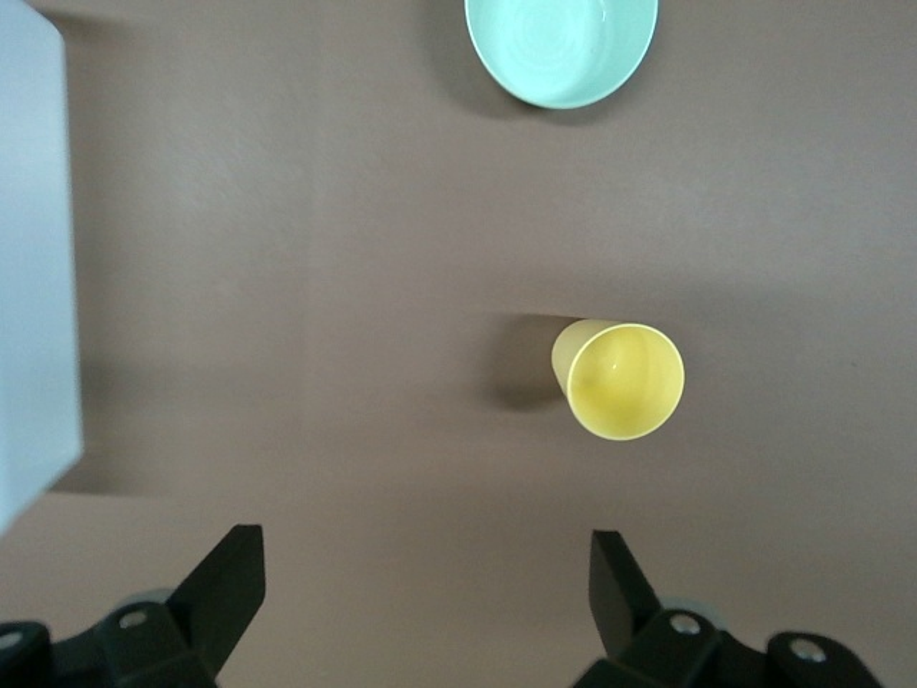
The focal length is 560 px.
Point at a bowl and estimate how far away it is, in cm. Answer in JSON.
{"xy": [563, 45], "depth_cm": 38.2}
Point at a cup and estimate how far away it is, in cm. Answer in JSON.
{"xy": [621, 380], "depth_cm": 41.5}
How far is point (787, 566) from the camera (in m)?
0.486
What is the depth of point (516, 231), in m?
0.406
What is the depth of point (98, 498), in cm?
41.5
